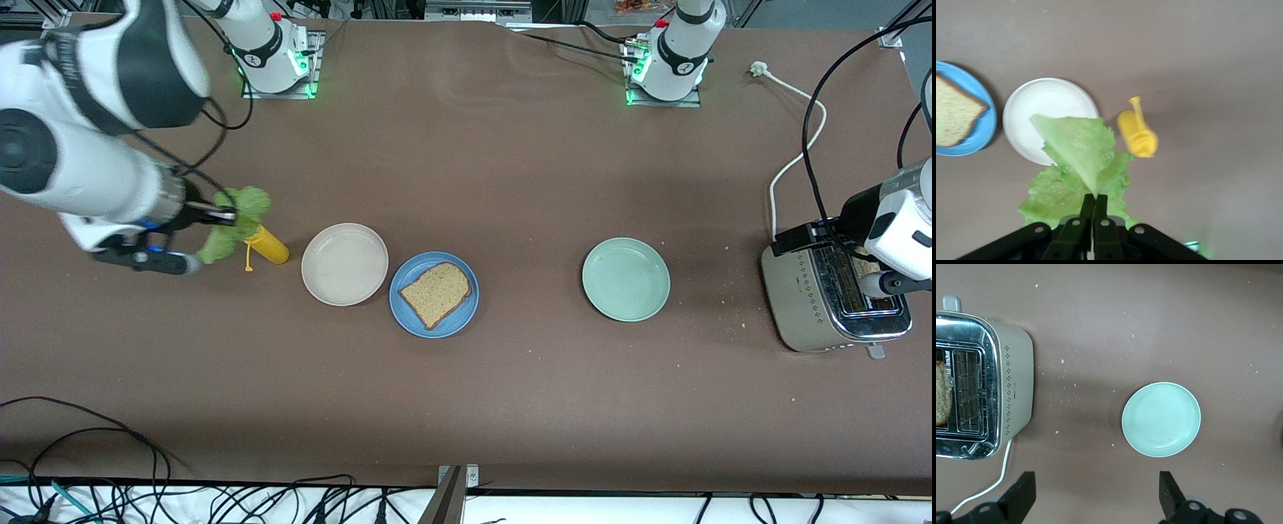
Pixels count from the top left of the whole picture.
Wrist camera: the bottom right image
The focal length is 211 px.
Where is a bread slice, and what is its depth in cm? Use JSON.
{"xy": [942, 394], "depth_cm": 34.2}
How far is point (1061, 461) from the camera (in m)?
0.569
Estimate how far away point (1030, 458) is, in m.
0.566
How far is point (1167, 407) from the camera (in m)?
0.533
